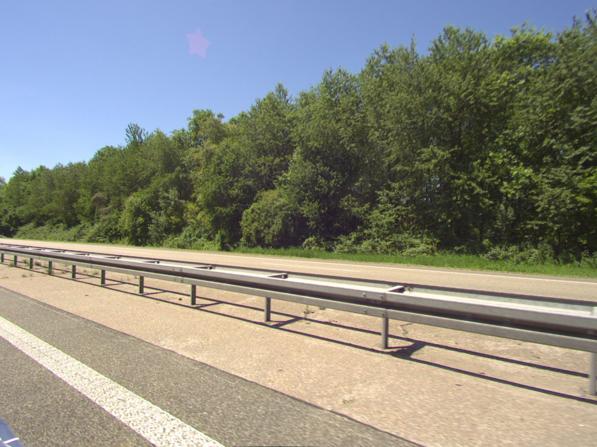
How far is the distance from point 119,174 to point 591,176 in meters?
55.7

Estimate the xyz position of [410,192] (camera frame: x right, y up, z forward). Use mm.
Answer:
(8123, 2174, 27667)

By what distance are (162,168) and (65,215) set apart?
3542cm

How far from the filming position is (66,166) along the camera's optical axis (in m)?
71.2

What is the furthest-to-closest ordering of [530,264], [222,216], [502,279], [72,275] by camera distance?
[222,216] → [530,264] → [502,279] → [72,275]

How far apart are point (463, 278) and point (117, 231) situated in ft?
174

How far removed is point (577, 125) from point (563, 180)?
10.5 feet

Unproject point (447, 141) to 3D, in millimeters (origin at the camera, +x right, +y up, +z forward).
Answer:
(10914, 5886, 28149)

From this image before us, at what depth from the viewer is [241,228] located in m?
36.4

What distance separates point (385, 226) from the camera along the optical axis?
29388mm

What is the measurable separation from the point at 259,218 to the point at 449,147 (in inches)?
663

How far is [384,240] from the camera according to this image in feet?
94.0

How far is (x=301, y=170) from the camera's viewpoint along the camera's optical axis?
32.9 meters

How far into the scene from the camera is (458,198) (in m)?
24.8

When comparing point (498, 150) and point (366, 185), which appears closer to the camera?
point (498, 150)

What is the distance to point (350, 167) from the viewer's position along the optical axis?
32.3m

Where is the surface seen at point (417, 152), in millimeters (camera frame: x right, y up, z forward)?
(8575, 4978, 27455)

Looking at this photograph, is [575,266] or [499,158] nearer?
[575,266]

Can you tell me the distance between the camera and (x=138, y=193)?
52.5 metres

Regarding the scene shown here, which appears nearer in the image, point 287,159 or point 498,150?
point 498,150

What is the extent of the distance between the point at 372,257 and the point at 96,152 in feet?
208

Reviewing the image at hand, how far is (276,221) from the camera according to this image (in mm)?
32354

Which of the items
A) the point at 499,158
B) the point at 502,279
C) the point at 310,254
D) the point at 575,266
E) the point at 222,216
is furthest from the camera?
the point at 222,216
